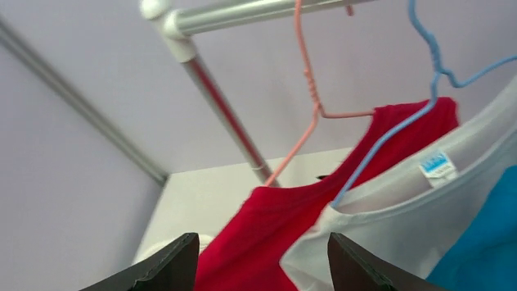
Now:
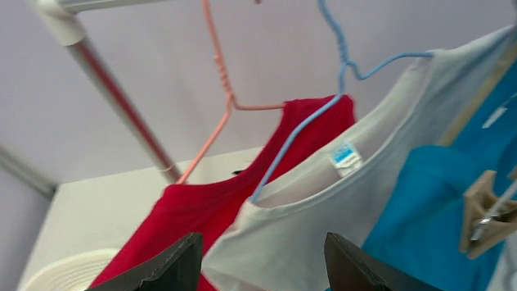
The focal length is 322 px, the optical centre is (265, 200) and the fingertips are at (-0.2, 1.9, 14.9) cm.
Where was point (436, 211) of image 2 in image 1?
out of view
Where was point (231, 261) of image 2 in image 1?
[310, 261]
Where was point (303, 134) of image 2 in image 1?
[392, 141]
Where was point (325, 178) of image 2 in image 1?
[413, 187]
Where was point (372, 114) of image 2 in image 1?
[474, 121]
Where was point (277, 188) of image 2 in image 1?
[360, 195]
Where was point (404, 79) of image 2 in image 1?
out of view
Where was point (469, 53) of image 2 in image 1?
out of view
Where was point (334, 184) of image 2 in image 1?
[421, 195]
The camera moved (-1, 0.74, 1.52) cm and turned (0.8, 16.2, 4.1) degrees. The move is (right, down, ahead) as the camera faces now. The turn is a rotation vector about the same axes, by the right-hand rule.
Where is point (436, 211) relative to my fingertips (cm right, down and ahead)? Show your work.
Same point in image 1: out of view, so can't triangulate
Depth ≈ 23.7 cm
Right of the camera = (x − centre x) × depth / focal length = (436 − 265) × 23.7 / 322 = 12.6 cm
Down from the camera = (y − centre y) × depth / focal length = (211 − 200) × 23.7 / 322 = 0.8 cm
From the fingertips = (right, down, depth) − fingertips = (12.6, 0.8, 23.7) − (-0.2, 1.9, 14.9) = (12.8, -1.1, 8.8) cm
Between the fingers? no
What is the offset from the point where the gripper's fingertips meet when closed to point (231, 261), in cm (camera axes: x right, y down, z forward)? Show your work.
Same point in image 1: (310, 261)
Lens distortion: small
With the camera's turn undone = (310, 261) rotated by (-0.8, -16.2, -4.1) degrees = (223, 266)
Parallax in x = 223 − 231 = -8 px, too small to triangulate
Depth ≈ 33.3 cm
Right of the camera = (x − centre x) × depth / focal length = (231 − 265) × 33.3 / 322 = -3.5 cm
Down from the camera = (y − centre y) × depth / focal length = (261 − 200) × 33.3 / 322 = 6.3 cm
From the fingertips = (right, down, depth) − fingertips = (-3.5, 6.3, 33.3) − (-0.2, 1.9, 14.9) = (-3.3, 4.4, 18.4) cm
Between the fingers? no
